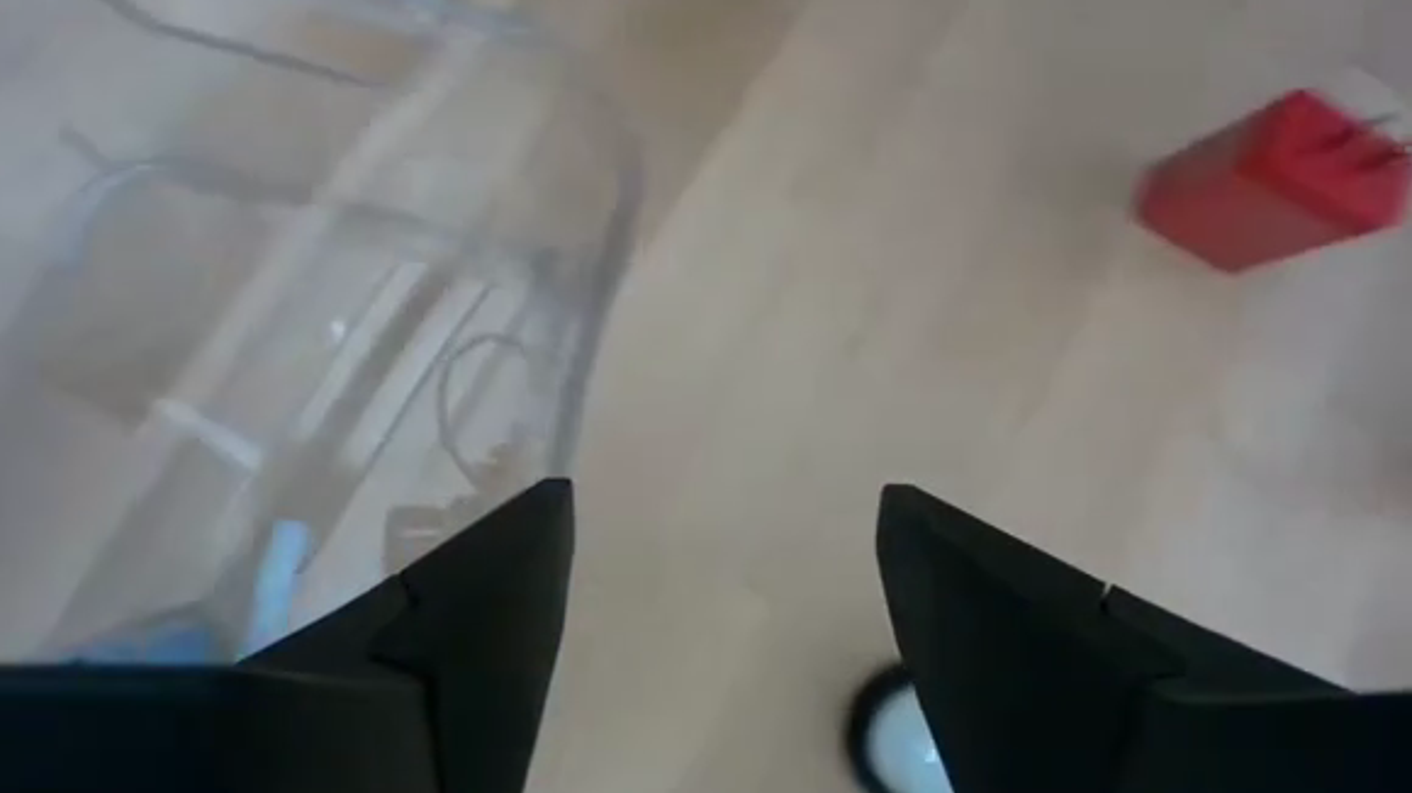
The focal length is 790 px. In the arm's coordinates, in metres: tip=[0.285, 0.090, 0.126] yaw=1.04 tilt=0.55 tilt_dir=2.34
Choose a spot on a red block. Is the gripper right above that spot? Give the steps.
Red block: at (1289, 186)
Going straight down, the gripper lands at: (614, 518)
Gap right in the image ≈ 0.196 m
Gap up in the image ≈ 0.098 m
Image right, in the arm's axes = (cos(yaw), sin(yaw)) = (cos(1.04), sin(1.04)) = (0.506, 0.862)
Image up, in the arm's axes = (-sin(yaw), cos(yaw)) = (-0.862, 0.506)
Move = gap right · image right + gap up · image up = 0.196 · (0.506, 0.862) + 0.098 · (-0.862, 0.506) = (0.015, 0.219) m
Goal = tip + move = (0.285, 0.090) + (0.015, 0.219) = (0.300, 0.309) m
Distance to move = √(0.015² + 0.219²) = 0.220 m
Lined up (within 0.02 m)? 0.220 ≥ 0.02, so no
